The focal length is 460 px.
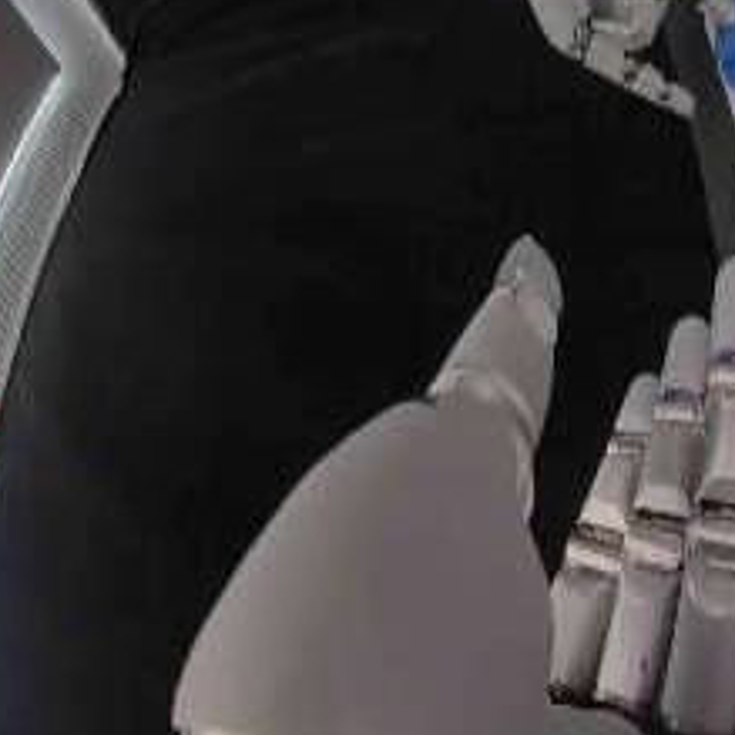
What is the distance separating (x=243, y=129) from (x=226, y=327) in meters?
0.521

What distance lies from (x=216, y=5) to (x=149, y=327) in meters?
1.004

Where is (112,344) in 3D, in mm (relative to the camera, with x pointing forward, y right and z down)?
(1375, -814, -76)

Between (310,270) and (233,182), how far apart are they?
36.9cm

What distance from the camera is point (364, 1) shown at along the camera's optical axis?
1.414 meters

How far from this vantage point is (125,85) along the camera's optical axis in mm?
1570

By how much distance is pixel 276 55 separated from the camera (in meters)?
1.442

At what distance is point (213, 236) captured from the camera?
1.368 metres

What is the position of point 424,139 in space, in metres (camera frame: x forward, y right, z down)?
(1.274, 0.143, -0.530)

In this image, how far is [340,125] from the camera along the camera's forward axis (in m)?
1.339

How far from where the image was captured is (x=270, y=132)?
1.388 metres

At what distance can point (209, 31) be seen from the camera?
60.34 inches

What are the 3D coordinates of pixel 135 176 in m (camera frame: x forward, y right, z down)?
(1.483, -0.817, -0.529)

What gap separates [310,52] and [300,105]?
17.7cm

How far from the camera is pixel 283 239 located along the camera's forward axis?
4.326 ft

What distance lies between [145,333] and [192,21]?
0.969m

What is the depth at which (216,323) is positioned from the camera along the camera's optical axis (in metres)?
1.314
